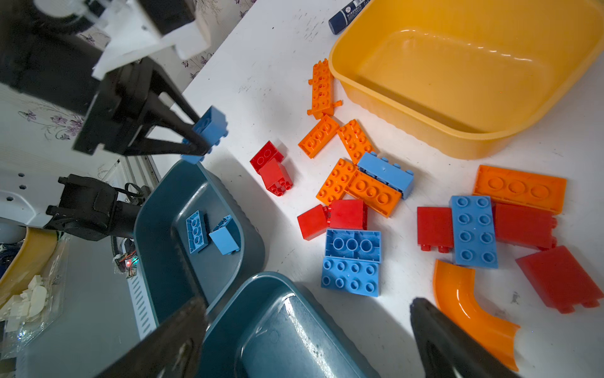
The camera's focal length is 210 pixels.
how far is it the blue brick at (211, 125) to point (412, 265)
10.5 inches.
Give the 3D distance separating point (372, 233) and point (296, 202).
4.8 inches.
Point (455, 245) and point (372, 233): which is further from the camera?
Point (372, 233).
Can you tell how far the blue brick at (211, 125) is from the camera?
9.5 inches.
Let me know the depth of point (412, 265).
9.1 inches.
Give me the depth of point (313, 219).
11.1 inches.
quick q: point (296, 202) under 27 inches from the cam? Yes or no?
Yes.
